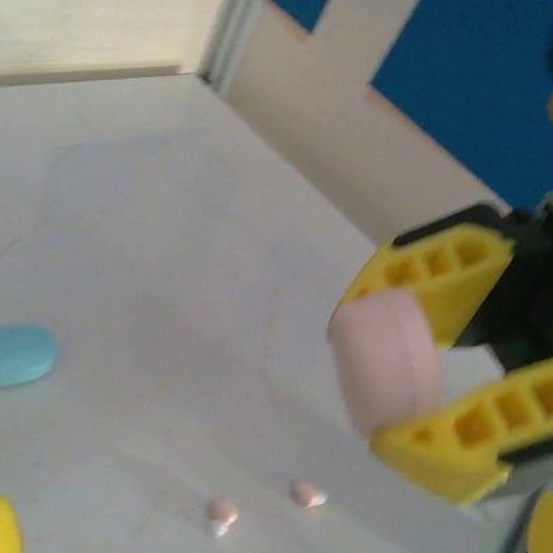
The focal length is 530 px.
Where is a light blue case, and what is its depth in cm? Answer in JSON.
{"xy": [11, 354], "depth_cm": 37.6}
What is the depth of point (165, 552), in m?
0.360
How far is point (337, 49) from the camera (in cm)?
72.5
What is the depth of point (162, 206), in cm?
58.0
